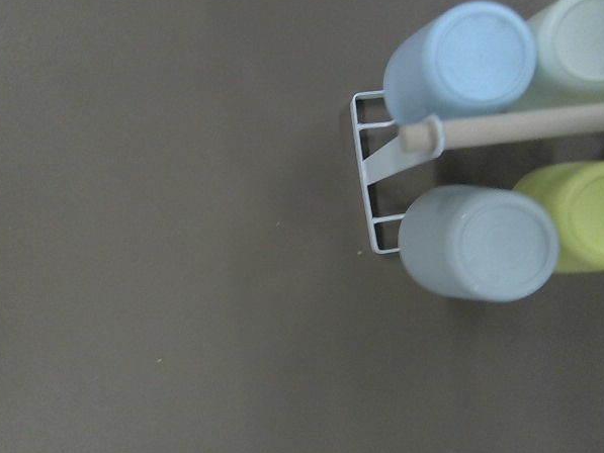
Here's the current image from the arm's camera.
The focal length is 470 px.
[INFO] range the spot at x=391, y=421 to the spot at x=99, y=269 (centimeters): 26
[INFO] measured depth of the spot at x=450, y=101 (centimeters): 24
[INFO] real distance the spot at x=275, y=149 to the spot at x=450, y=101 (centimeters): 17
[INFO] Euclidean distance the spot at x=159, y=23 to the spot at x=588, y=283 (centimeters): 41
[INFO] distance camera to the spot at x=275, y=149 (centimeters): 38
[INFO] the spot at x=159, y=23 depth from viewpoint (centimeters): 38
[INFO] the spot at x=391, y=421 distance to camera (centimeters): 38
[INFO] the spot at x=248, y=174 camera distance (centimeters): 38
